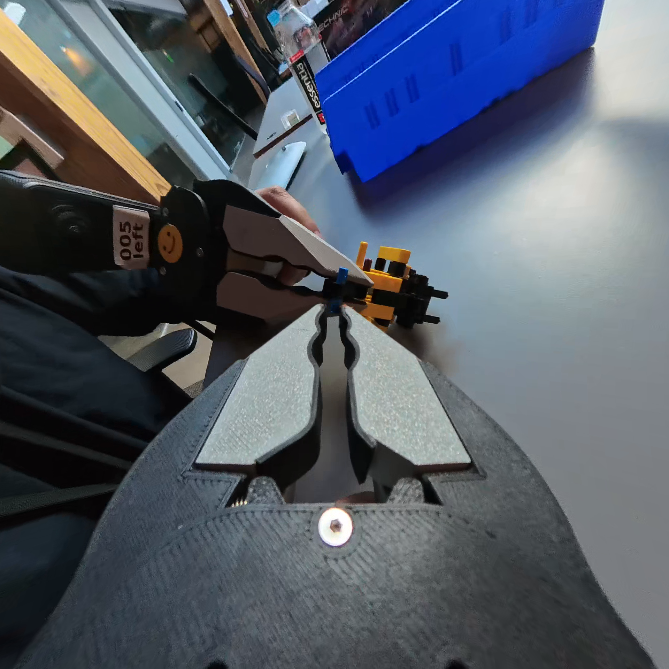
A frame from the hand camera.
Input: How far is the grey table seen at [543, 325] away from the blue bin seen at [452, 90], in cm?
Output: 29.6 cm
Input: the depth at the blue bin seen at [452, 90], in cm?
Output: 30.3 cm
Input: Where along the depth axis is the blue pin seen at [340, 276], counting from the camera, in cm?
Output: 14.3 cm
Input: For my depth test, please say which of the grey table seen at [543, 325] and the spot at pixel [493, 266] is the farther object.
Output: the spot at pixel [493, 266]
Input: Depth of the spot at pixel [278, 464] from the viewer, in cm?
Output: 6.6 cm
